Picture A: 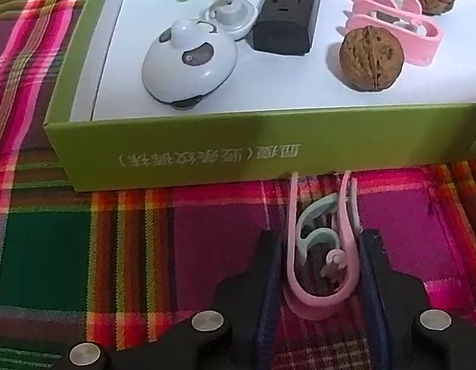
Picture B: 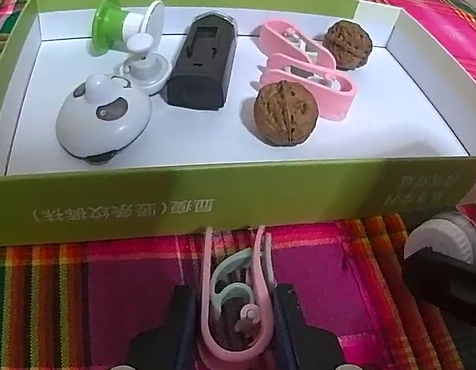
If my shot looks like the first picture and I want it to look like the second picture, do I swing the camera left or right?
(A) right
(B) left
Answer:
A
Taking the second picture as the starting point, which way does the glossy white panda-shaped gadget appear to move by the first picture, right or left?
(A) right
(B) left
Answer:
A
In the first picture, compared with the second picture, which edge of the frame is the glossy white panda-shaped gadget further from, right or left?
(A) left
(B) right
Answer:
A
